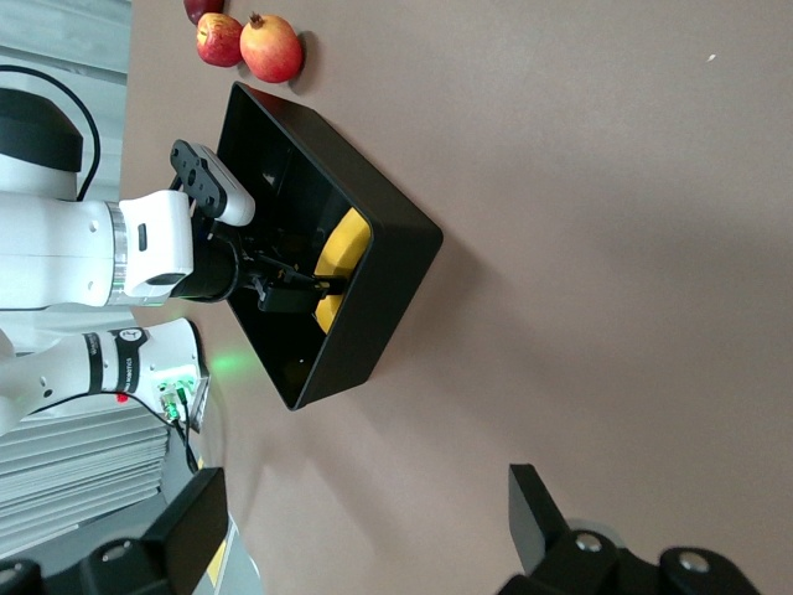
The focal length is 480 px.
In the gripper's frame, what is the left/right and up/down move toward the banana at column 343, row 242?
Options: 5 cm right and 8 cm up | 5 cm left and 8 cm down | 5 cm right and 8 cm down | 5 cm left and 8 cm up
5 cm left and 8 cm up
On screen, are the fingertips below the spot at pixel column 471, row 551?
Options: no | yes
no
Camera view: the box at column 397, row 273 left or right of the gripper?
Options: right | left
right
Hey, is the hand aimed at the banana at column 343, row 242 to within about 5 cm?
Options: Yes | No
No
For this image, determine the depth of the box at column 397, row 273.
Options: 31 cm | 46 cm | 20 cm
46 cm
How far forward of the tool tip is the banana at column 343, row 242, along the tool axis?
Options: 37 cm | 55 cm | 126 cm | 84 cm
37 cm
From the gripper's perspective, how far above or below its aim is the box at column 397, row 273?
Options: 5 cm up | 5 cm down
5 cm up
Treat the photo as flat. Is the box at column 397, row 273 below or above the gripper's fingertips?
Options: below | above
above
